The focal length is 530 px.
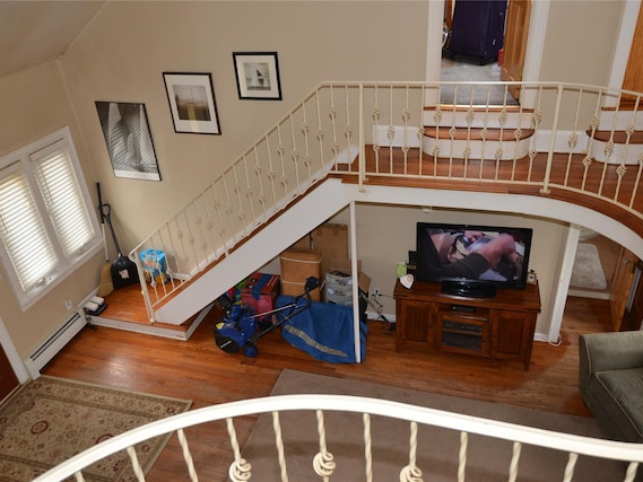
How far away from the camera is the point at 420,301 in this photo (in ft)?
18.2

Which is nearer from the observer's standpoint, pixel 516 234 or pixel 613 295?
pixel 516 234

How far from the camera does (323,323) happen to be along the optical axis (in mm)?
5816

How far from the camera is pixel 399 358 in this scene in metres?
5.76

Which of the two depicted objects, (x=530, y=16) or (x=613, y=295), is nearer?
(x=530, y=16)

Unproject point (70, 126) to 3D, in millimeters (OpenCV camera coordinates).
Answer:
(-2960, -1347, 6239)

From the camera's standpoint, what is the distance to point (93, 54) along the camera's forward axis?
586 cm

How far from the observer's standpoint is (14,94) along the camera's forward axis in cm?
541

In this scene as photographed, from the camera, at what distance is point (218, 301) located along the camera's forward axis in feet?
20.6

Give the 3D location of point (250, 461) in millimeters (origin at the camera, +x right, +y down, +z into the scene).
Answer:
(-625, 1937, 4629)

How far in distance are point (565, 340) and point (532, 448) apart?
179cm

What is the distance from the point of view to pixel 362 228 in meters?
5.97

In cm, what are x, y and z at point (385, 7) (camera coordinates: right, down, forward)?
(59, -215, 482)

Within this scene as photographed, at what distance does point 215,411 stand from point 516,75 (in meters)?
4.61

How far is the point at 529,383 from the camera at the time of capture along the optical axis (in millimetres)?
5338

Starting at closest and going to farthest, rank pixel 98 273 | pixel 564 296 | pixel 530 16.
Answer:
pixel 530 16 → pixel 564 296 → pixel 98 273

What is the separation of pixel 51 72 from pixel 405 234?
4337mm

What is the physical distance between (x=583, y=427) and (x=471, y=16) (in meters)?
4.84

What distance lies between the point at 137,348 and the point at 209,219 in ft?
5.66

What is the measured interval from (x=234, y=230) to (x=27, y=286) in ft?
7.52

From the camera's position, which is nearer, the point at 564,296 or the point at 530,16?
the point at 530,16

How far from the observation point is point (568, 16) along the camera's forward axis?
4463 mm

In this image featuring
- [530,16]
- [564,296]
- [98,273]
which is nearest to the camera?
[530,16]
